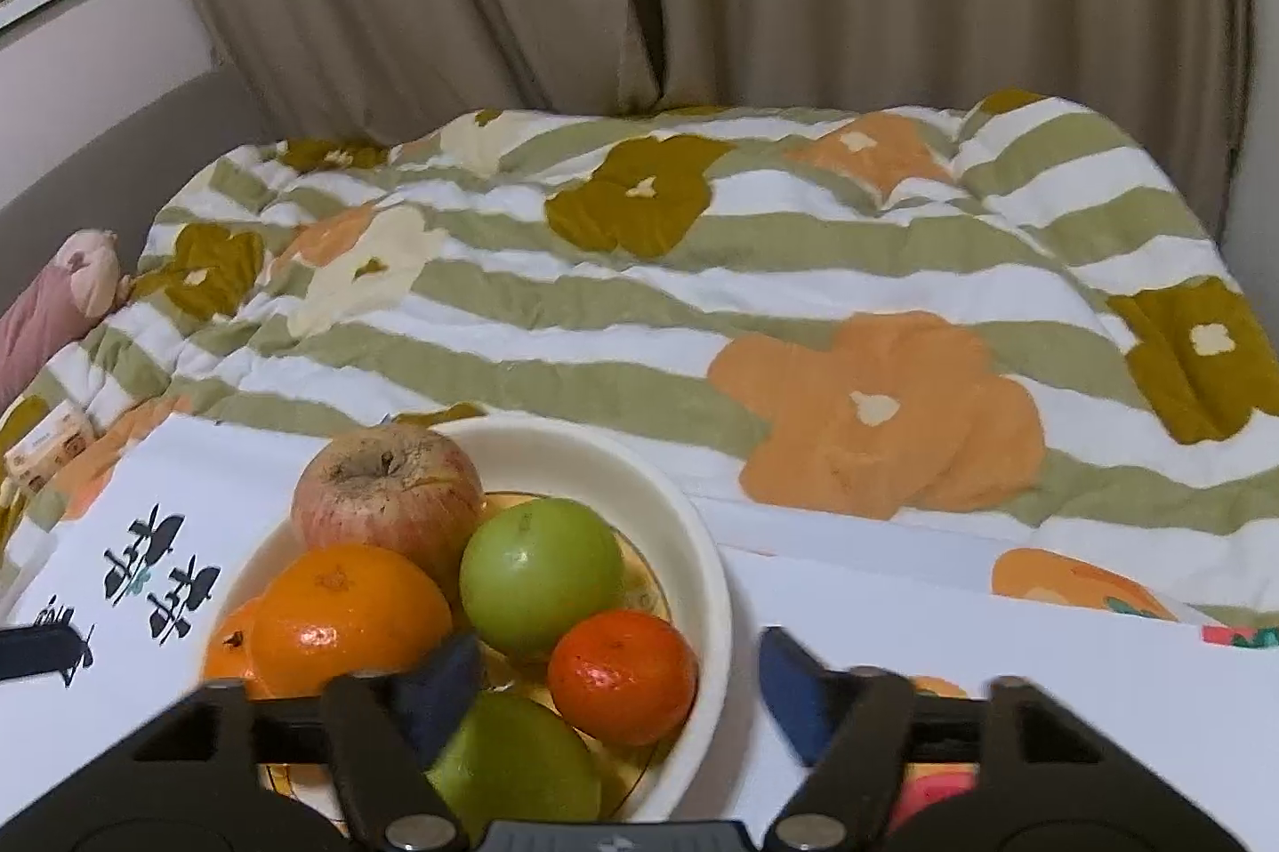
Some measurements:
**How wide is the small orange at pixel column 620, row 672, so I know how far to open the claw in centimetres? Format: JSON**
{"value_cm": 4.0}

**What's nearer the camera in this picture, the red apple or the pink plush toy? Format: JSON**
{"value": "red apple"}

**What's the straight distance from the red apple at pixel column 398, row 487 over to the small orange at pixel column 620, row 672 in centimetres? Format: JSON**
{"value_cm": 9.3}

